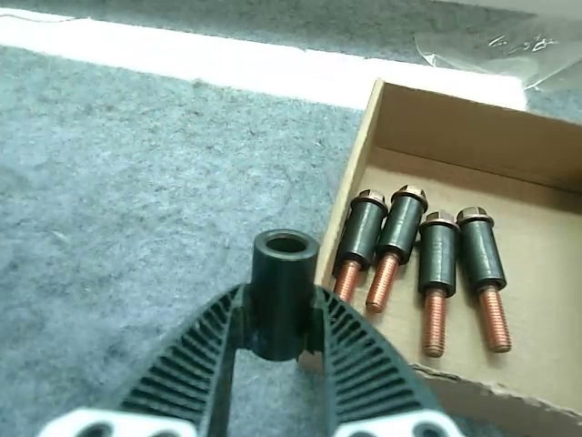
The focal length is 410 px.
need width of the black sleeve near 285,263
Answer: Maybe 1.8 cm.
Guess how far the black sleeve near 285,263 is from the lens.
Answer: That's 11.0 cm.
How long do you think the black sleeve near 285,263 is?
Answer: Somewhere around 3.8 cm.
